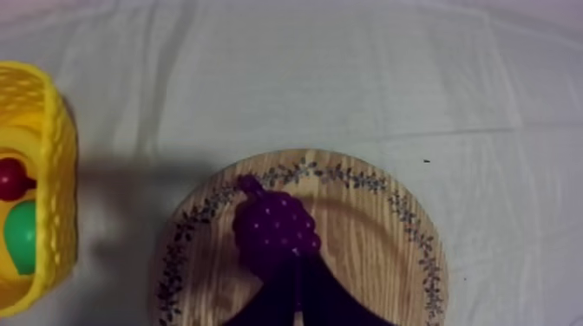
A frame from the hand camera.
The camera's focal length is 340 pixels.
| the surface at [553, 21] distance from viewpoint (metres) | 0.483 |
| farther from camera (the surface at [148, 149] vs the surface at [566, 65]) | surface at [566, 65] |
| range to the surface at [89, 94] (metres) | 0.352 |
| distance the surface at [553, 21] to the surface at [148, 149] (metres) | 0.763 |
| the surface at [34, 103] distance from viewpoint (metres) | 0.285 |
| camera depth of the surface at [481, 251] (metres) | 0.368 |
